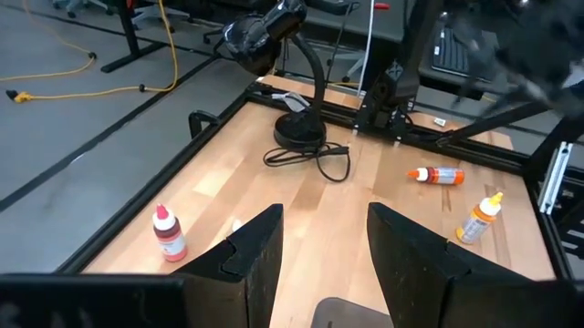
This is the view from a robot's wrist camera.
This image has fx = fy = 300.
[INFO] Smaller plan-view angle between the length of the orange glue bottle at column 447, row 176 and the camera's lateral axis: 0 degrees
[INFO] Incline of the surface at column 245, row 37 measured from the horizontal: 65 degrees
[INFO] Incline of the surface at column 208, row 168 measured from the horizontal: 0 degrees
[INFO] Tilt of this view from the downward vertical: 48 degrees
